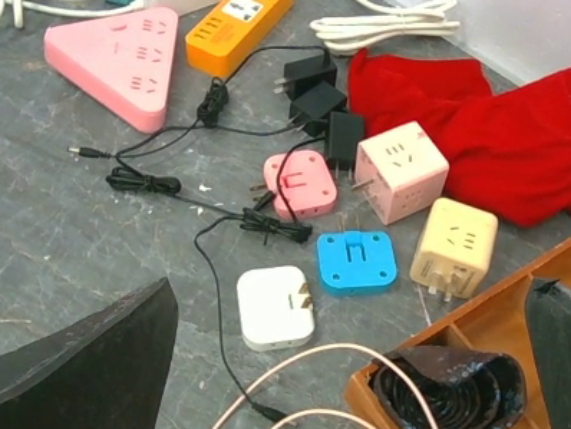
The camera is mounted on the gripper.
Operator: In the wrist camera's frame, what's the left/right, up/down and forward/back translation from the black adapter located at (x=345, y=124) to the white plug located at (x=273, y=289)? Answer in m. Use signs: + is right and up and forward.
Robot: (-0.055, -0.145, -0.085)
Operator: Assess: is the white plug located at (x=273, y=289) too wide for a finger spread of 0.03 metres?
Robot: yes
